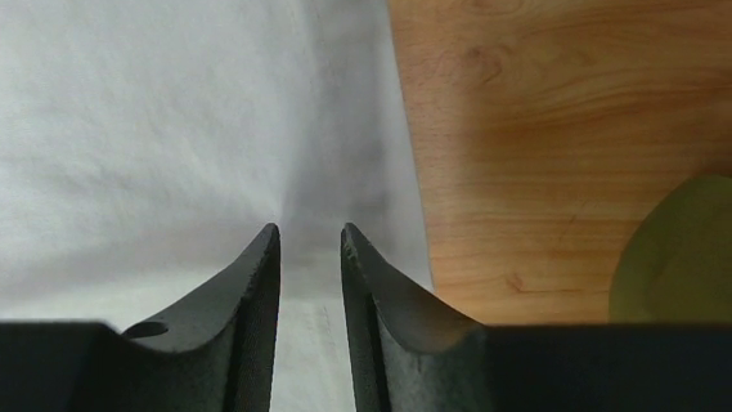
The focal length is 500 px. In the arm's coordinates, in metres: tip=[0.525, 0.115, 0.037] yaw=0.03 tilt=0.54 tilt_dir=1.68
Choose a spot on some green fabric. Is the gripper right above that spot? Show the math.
Green fabric: at (673, 277)
Going straight down, the gripper lands at: (313, 215)
Error right in the image ≈ 0.103 m
Error up in the image ≈ -0.008 m
Image right, in the arm's axes = (cos(yaw), sin(yaw)) = (cos(0.03), sin(0.03)) = (1.000, 0.030)
Image up, in the arm's axes = (-sin(yaw), cos(yaw)) = (-0.030, 1.000)
Move = error right × image right + error up × image up = 0.103 × (1.000, 0.030) + (-0.008) × (-0.030, 1.000) = (0.103, -0.005) m
New position = tip + move = (0.525, 0.115) + (0.103, -0.005) = (0.628, 0.110) m
Distance to move = √(0.103² + (-0.005)²) = 0.103 m
Lined up (within 0.02 m)? 0.103 ≥ 0.02, so no
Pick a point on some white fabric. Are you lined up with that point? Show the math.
White fabric: at (153, 58)
Going straight down, the gripper lands at: (313, 215)
Error right in the image ≈ -0.047 m
Error up in the image ≈ 0.050 m
Image right, in the arm's axes = (cos(yaw), sin(yaw)) = (cos(0.03), sin(0.03)) = (1.000, 0.030)
Image up, in the arm's axes = (-sin(yaw), cos(yaw)) = (-0.030, 1.000)
Move = error right × image right + error up × image up = -0.047 × (1.000, 0.030) + 0.050 × (-0.030, 1.000) = (-0.049, 0.049) m
New position = tip + move = (0.525, 0.115) + (-0.049, 0.049) = (0.476, 0.164) m
Distance to move = √((-0.049)² + 0.049²) = 0.069 m
Lined up (within 0.02 m)? 0.069 ≥ 0.02, so no
